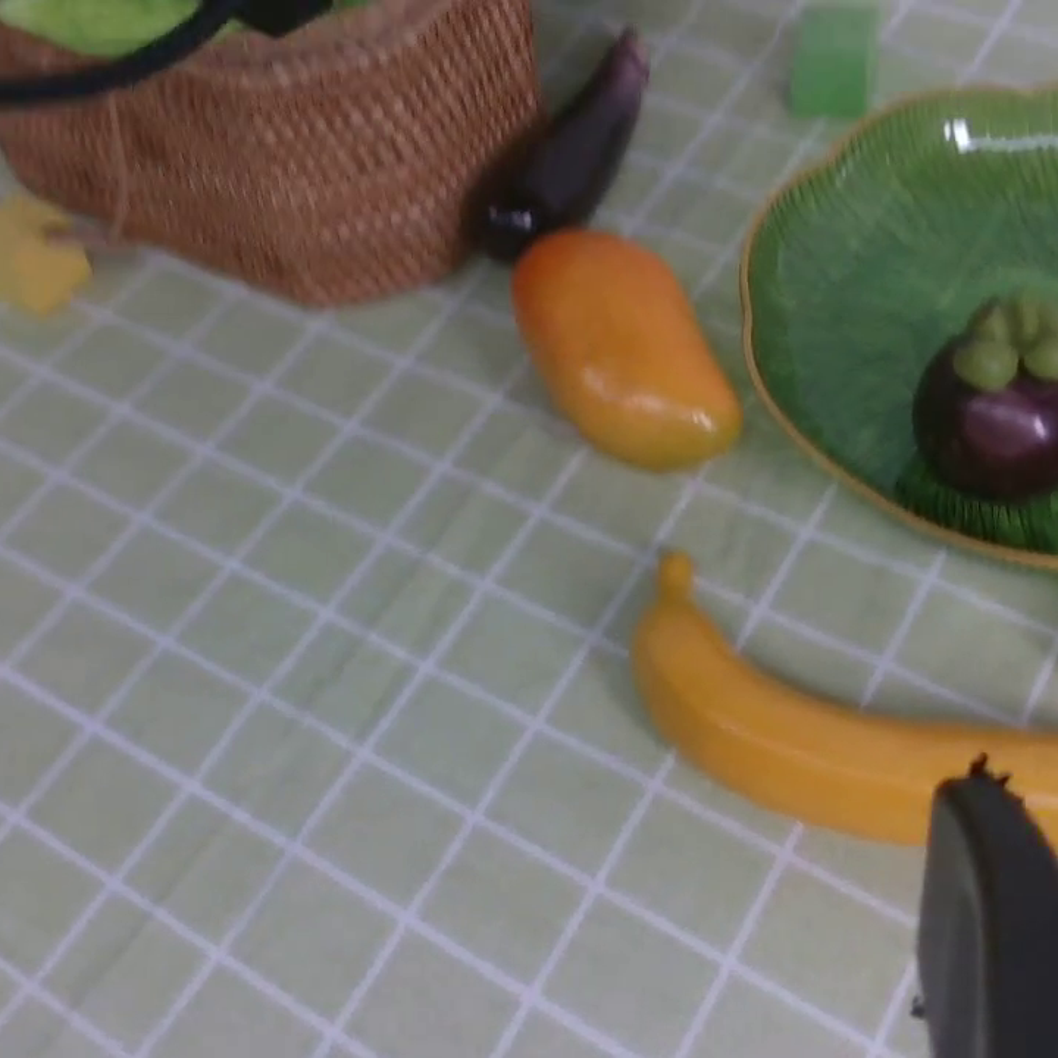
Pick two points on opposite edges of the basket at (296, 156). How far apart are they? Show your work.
True span ≈ 22.0 cm
Edges: (89, 217), (540, 110)
Apparent span = sqrt((540 - 89)^2 + (217 - 110)^2) = 464 px
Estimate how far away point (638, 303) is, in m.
0.514
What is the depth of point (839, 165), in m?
0.570
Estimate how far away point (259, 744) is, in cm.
47.9
